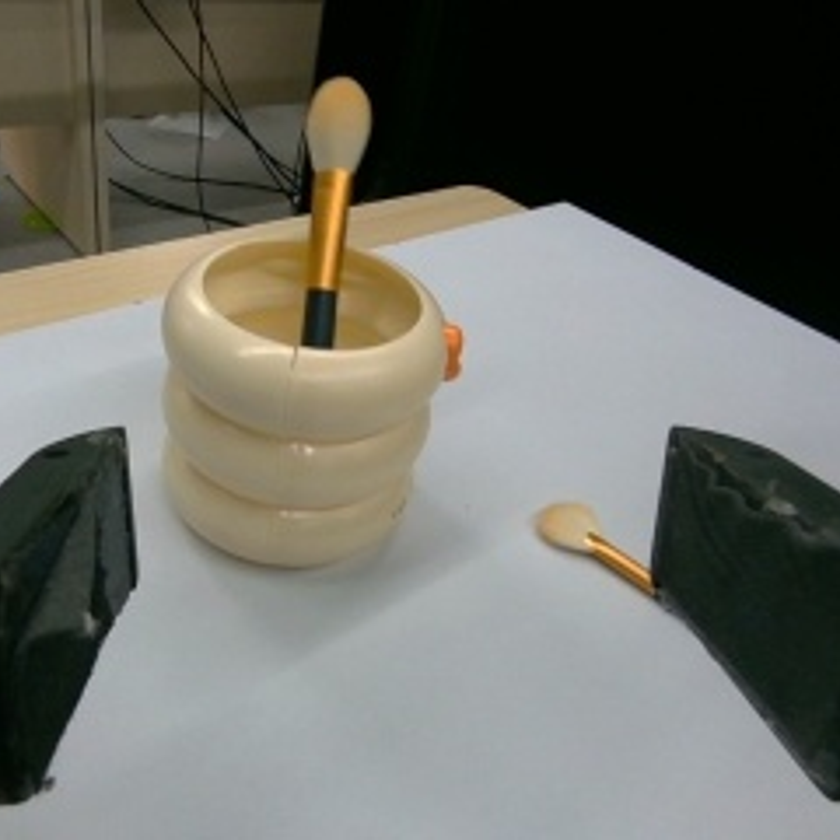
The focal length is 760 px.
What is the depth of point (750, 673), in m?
0.08
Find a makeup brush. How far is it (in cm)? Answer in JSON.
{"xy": [337, 120], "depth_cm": 28.1}
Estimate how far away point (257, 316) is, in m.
0.30
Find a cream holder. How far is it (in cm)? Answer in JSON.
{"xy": [295, 421], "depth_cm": 24.5}
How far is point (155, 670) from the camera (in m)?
0.26
